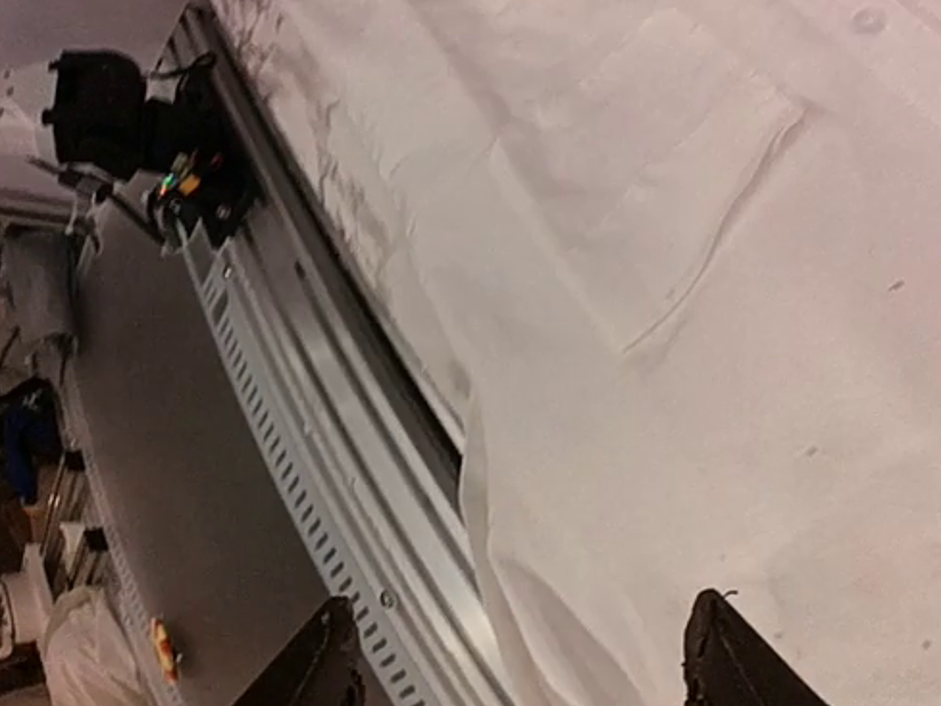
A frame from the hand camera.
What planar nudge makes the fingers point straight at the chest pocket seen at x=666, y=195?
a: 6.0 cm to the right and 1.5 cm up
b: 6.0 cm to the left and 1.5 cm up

a

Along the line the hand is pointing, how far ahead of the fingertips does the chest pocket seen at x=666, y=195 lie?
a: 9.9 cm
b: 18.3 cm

b

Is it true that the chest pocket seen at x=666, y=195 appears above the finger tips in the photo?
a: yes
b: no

a

